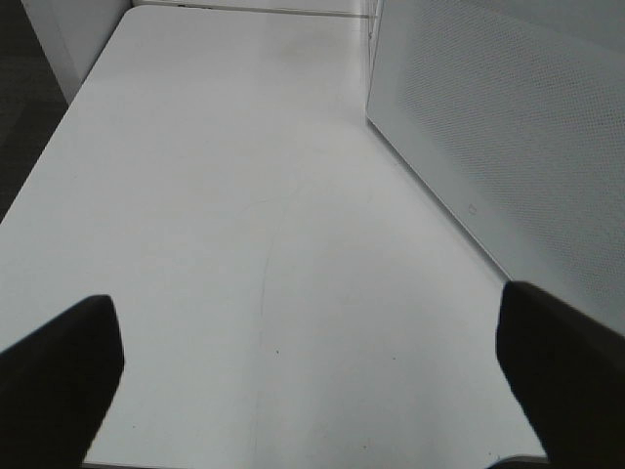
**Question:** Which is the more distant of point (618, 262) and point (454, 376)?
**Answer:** point (454, 376)

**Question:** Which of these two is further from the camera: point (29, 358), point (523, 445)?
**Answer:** point (523, 445)

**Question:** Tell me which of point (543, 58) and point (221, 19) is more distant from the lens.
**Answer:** point (221, 19)

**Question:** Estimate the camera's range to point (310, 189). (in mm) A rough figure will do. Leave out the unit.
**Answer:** 491

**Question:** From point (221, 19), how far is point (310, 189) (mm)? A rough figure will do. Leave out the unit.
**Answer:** 346

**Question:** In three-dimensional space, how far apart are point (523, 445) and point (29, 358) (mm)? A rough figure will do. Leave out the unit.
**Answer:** 352

